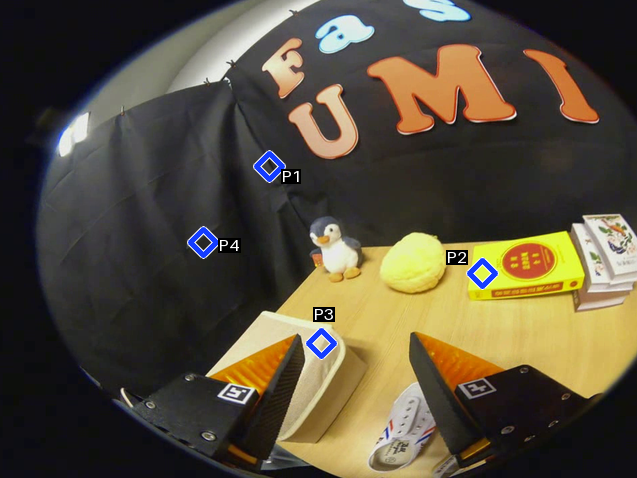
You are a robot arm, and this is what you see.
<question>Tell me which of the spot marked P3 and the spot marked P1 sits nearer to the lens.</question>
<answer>spot marked P3</answer>
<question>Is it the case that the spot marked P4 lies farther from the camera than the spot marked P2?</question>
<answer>yes</answer>
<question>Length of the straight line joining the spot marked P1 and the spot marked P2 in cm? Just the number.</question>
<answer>103.3</answer>
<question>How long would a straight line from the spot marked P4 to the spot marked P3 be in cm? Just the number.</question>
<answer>81.3</answer>
